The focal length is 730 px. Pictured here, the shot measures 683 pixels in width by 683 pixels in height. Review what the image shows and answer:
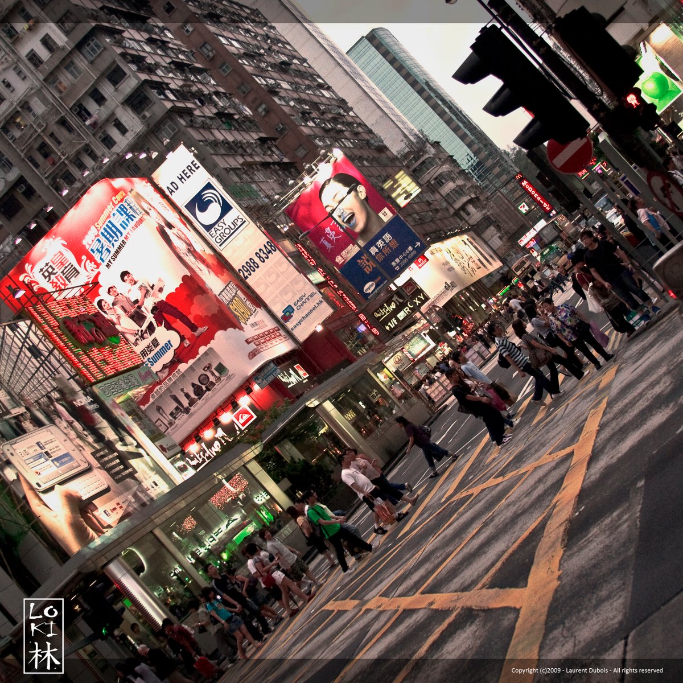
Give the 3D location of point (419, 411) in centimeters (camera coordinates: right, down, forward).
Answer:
(350, 316, 3281)

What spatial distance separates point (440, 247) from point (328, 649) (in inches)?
2426

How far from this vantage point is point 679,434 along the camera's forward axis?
5590 millimetres

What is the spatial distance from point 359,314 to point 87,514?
3342 centimetres

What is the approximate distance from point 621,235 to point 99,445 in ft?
63.5

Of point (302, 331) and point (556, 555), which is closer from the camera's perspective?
point (556, 555)

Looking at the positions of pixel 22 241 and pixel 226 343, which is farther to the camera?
pixel 22 241

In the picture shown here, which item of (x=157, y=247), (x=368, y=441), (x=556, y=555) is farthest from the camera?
(x=157, y=247)

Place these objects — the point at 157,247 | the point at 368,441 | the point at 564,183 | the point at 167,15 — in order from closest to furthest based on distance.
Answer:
1. the point at 564,183
2. the point at 368,441
3. the point at 157,247
4. the point at 167,15

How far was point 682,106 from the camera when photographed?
25688mm

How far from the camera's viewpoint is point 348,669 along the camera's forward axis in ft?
22.1

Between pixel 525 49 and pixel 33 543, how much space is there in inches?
777

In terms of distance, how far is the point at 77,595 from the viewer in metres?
16.0

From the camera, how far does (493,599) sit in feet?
18.0

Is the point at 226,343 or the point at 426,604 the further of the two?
the point at 226,343

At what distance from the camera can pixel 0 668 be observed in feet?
48.8

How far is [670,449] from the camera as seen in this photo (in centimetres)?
545

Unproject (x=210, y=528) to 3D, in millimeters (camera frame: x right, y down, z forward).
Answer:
(-3689, 5258, 20500)

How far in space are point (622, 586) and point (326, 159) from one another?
36576 millimetres

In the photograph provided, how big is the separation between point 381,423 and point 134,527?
48.2 ft

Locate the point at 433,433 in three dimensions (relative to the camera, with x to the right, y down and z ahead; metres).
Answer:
(3.14, 3.16, 24.91)

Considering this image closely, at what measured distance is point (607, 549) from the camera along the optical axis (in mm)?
4781

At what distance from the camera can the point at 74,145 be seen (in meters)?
51.5
